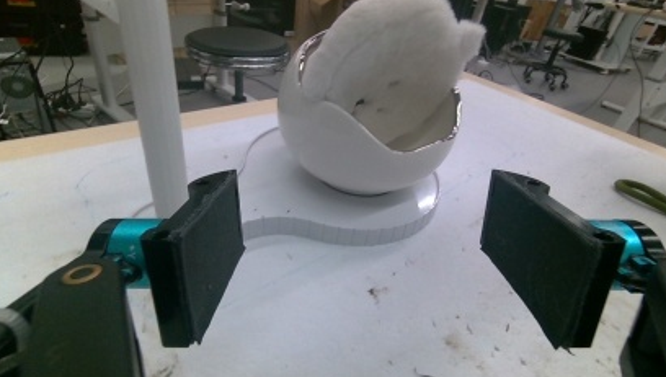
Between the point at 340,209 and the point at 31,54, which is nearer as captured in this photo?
the point at 340,209

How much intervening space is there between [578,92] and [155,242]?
12.574 ft

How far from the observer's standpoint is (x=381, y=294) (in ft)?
0.715

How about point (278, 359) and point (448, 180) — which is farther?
point (448, 180)

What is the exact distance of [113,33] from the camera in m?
1.472

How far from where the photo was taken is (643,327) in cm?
6.6

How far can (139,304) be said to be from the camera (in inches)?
7.46

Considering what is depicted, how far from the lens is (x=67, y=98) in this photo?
1.605m

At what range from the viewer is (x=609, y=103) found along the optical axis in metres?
2.878

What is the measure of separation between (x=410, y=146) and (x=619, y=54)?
4.448m

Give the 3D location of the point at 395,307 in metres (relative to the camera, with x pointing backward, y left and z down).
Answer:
(-0.211, -0.038, 0.071)

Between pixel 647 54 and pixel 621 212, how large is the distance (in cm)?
446.5

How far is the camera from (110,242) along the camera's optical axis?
0.253 ft

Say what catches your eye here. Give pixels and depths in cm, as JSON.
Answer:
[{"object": "white bowl", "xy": [369, 147], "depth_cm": 21.8}]

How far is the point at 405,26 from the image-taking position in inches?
7.76

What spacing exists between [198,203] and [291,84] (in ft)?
0.542

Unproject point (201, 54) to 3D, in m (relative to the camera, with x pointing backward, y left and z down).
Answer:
(-0.998, 0.372, -0.379)
